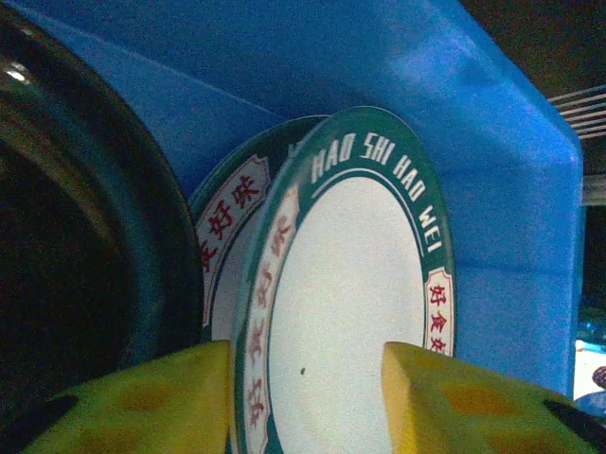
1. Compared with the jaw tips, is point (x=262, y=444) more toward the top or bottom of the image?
bottom
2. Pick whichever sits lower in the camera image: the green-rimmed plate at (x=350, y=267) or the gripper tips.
the gripper tips
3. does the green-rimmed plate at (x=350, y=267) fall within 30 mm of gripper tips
no
